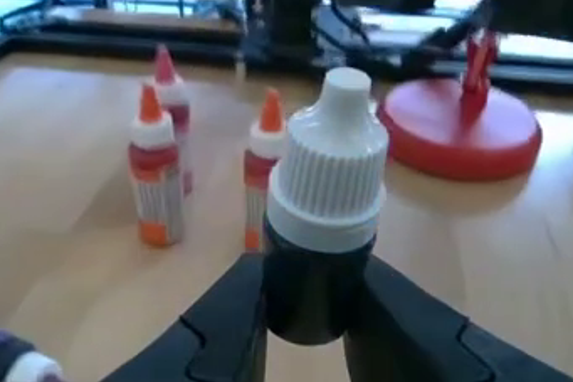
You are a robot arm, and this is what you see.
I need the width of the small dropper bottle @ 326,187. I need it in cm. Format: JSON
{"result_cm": 1.7}
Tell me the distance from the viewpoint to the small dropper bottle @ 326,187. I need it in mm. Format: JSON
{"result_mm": 79}
